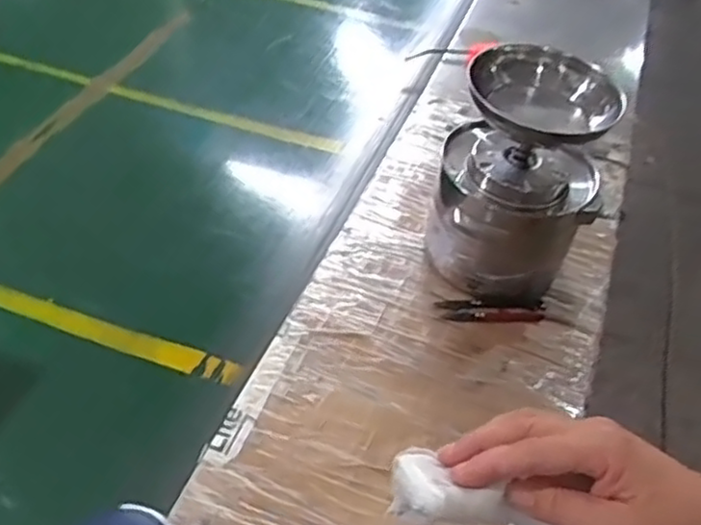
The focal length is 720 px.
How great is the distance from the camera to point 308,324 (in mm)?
641

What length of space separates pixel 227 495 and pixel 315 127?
0.74m

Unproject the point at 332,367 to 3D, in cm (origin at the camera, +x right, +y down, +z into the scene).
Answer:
(-1.5, 9.0, 61.4)

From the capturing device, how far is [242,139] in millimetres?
944

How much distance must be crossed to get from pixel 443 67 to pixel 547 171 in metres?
0.46

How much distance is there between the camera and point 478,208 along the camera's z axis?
24.67 inches

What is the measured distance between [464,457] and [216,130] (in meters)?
0.67

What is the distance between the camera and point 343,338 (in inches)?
24.94

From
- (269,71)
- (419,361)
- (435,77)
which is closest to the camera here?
(419,361)

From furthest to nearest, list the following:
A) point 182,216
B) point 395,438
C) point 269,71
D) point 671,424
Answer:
point 671,424 > point 269,71 > point 182,216 > point 395,438

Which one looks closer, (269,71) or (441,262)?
(441,262)

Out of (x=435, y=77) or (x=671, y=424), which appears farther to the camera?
(x=671, y=424)

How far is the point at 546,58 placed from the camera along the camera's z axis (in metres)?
0.64

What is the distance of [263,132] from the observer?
0.92m

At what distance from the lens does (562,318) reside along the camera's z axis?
2.249 ft

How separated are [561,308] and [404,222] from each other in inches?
7.25

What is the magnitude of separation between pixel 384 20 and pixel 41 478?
3.008 feet

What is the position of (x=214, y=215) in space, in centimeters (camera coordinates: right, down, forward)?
(-15.6, -5.3, 82.2)

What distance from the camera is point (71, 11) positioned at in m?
1.63

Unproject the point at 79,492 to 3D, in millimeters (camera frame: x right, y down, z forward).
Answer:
(-208, 177, 551)

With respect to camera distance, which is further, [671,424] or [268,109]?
[671,424]

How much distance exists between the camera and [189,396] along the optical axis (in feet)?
2.03

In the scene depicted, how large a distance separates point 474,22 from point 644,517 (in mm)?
912
